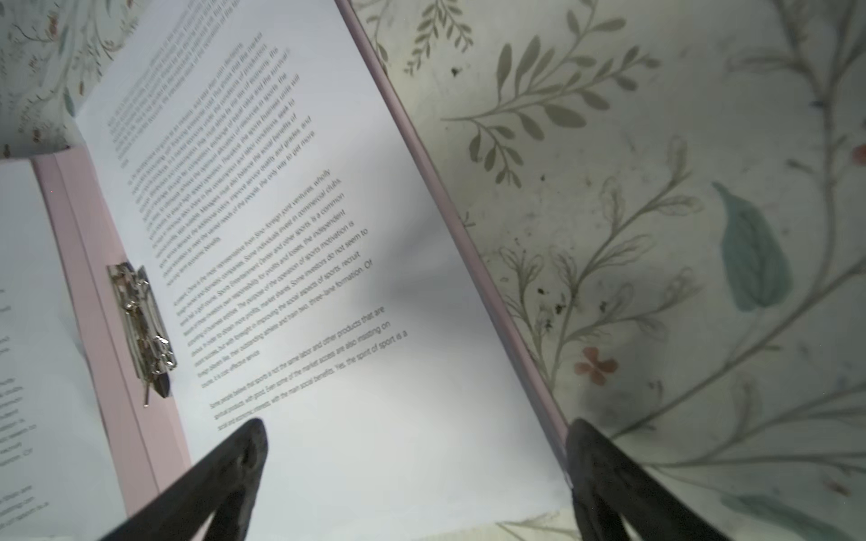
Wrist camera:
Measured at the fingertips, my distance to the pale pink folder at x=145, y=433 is 8.9 inches.
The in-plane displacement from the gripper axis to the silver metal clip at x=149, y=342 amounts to 7.2 inches left and 2.1 inches down.
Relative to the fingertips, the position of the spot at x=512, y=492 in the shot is lower.
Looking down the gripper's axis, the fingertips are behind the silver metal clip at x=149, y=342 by 4.1 inches.
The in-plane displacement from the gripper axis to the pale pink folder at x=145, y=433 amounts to 7.3 inches left and 4.1 inches down.
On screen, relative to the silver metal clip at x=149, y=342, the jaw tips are lower.
